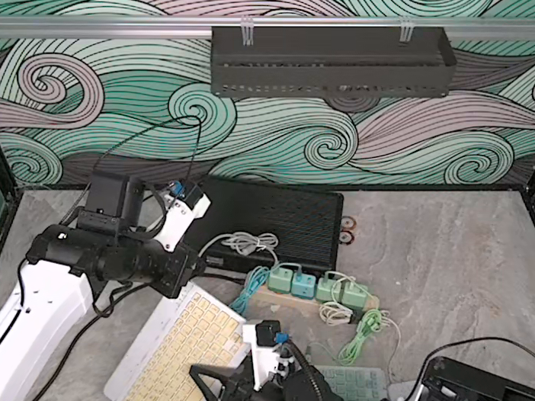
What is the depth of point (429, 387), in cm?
56.8
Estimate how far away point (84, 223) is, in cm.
62.5
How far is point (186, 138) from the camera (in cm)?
118.0
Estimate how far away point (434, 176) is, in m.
1.26
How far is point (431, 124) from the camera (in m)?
1.16
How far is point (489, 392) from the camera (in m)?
0.53
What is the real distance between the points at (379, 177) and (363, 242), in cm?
19.6
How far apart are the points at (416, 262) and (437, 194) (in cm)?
22.1
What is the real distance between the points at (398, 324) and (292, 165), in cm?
42.5
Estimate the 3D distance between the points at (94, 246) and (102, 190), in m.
0.09
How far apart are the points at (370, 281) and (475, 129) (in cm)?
41.6
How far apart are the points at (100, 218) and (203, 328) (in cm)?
27.1
